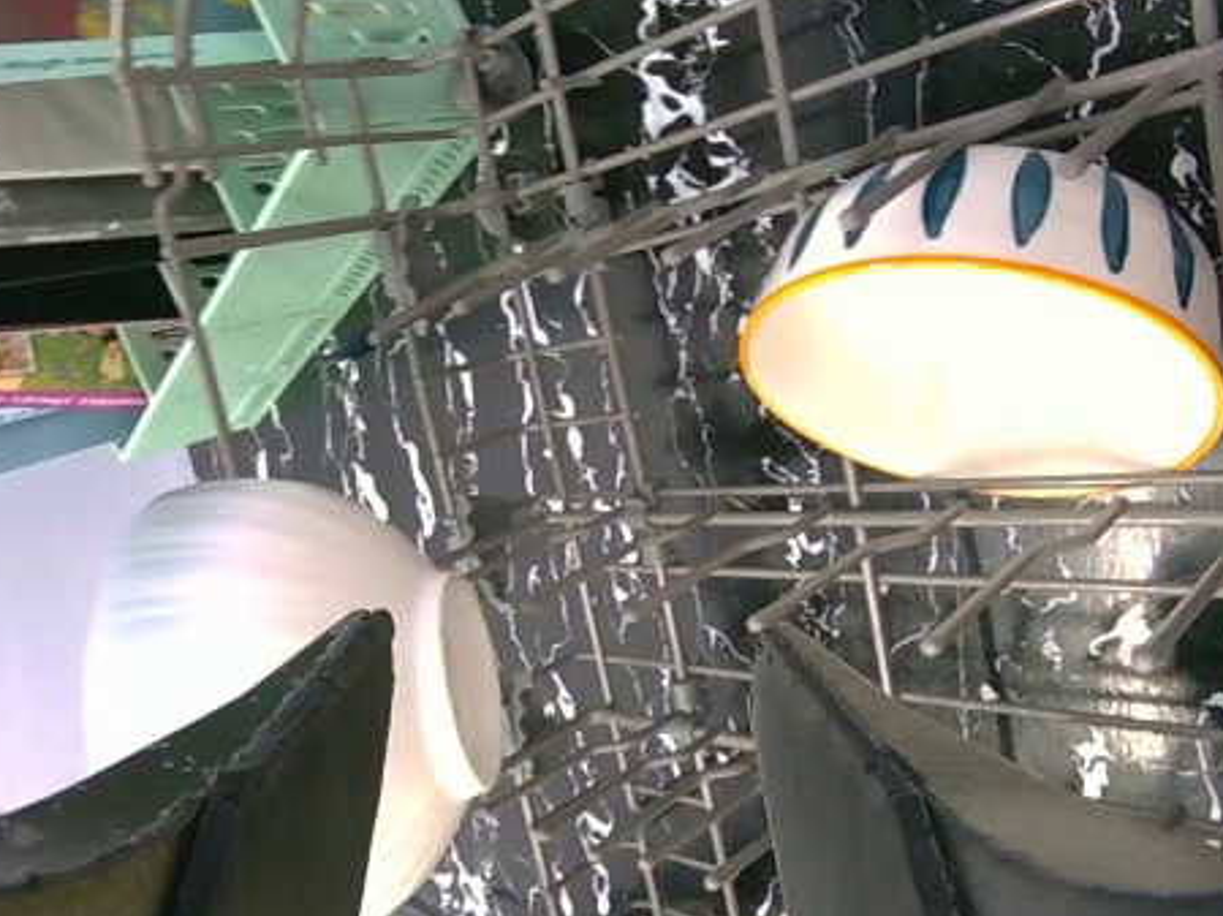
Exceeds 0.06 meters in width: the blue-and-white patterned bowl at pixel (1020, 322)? yep
